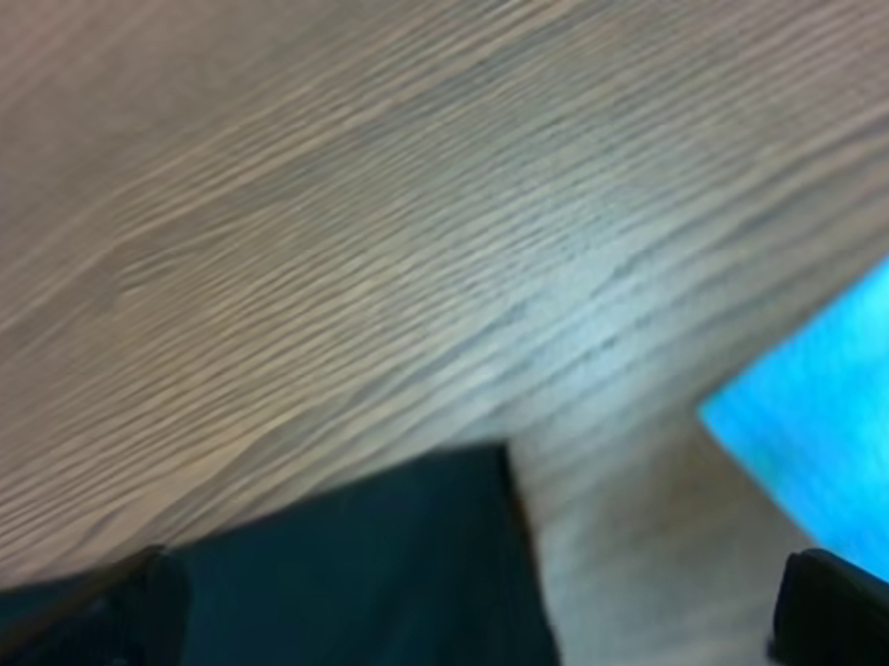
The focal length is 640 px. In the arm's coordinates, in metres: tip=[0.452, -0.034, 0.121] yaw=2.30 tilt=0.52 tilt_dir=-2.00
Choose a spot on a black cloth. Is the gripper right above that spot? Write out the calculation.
Black cloth: at (364, 596)
Where the gripper would land: (565, 468)
Offset right in the picture ≈ -0.074 m
Offset up in the picture ≈ -0.052 m
Picture right, in the arm's axes = (cos(yaw), sin(yaw)) = (cos(2.30), sin(2.30)) = (-0.666, 0.746)
Picture up, in the arm's axes = (-sin(yaw), cos(yaw)) = (-0.746, -0.666)
Move = offset right × picture right + offset up × picture up = -0.074 × (-0.666, 0.746) + (-0.052) × (-0.746, -0.666) = (0.088, -0.021) m
Target = tip + move = (0.452, -0.034) + (0.088, -0.021) = (0.540, -0.055) m
Distance to move = √(0.088² + (-0.021)²) = 0.090 m
Lined up (within 0.02 m)? 0.090 ≥ 0.02, so no
